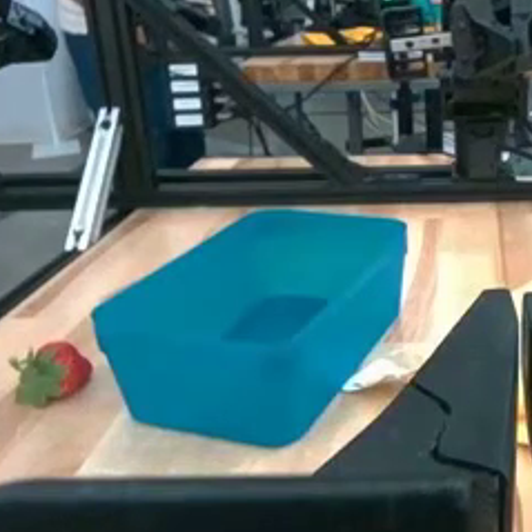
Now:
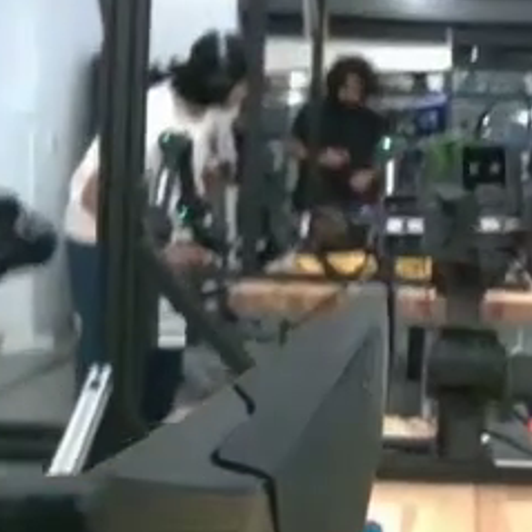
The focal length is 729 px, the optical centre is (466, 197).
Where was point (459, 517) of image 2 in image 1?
[482, 226]
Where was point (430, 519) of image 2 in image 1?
[454, 229]
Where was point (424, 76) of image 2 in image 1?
out of view
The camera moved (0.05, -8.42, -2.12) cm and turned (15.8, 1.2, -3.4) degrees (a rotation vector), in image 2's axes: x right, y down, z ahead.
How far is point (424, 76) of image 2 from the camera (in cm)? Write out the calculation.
In image 1: out of view, so can't triangulate
Estimated depth ≈ 487.6 cm
